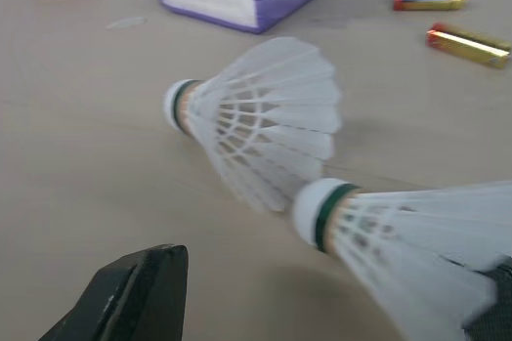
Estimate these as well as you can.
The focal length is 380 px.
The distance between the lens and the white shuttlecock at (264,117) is 14.4 cm.
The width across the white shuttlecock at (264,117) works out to 6.1 cm.
